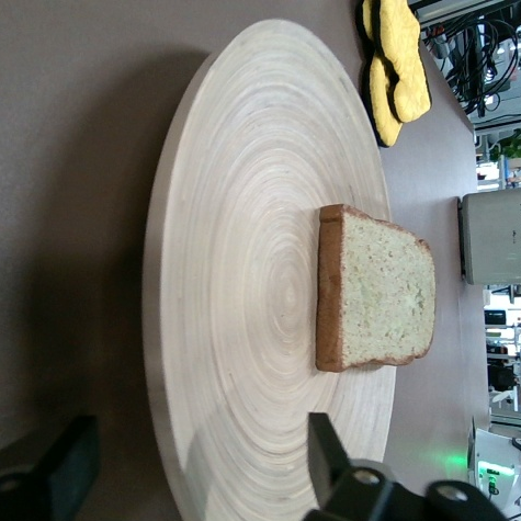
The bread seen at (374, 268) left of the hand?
no

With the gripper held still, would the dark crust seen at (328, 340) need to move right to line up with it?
no

